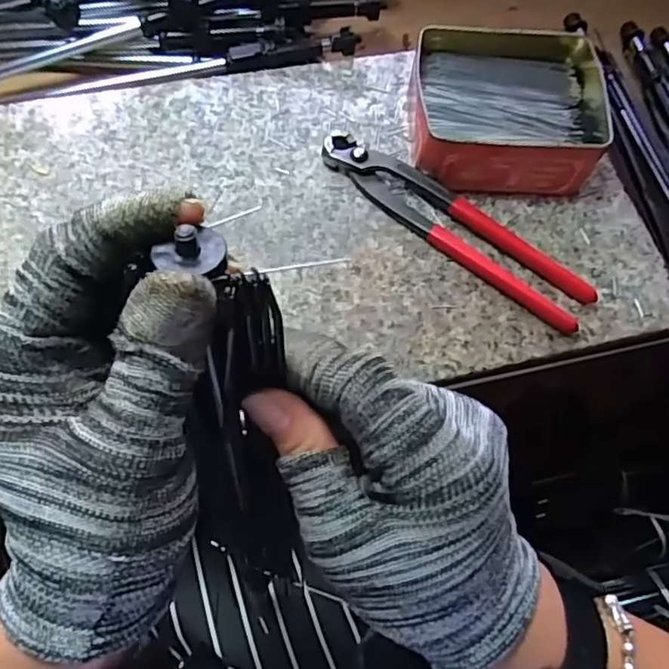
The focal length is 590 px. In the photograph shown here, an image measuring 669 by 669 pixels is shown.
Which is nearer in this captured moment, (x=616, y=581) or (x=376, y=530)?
(x=376, y=530)

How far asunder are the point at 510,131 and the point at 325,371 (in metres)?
0.289

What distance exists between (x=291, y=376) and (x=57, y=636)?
0.097 m

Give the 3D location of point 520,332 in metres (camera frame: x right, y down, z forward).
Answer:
(0.114, -0.001, 0.365)

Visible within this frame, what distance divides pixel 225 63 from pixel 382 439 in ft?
1.179

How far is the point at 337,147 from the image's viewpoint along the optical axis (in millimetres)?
394

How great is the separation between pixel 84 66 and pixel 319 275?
0.252 m

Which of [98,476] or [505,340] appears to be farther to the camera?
[505,340]

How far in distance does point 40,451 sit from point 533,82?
396 mm

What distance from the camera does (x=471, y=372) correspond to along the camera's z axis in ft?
1.160

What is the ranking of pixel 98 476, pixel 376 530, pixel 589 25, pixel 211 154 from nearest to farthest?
1. pixel 98 476
2. pixel 376 530
3. pixel 211 154
4. pixel 589 25

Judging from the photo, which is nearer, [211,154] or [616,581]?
[211,154]

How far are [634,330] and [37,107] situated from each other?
422 mm

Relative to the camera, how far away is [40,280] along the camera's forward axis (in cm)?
15.6

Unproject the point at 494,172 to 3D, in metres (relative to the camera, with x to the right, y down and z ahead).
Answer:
(0.106, -0.107, 0.394)

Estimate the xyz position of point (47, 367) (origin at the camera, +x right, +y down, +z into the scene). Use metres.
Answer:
(-0.076, 0.009, 0.158)

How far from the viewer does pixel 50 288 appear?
0.157 meters

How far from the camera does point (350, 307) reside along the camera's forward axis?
0.365 meters

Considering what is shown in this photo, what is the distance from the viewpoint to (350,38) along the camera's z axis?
439mm

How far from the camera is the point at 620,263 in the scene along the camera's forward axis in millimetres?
390

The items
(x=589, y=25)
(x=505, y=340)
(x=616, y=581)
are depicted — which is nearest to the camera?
(x=505, y=340)

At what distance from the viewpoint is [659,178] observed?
417 millimetres

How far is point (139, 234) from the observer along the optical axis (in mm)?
155
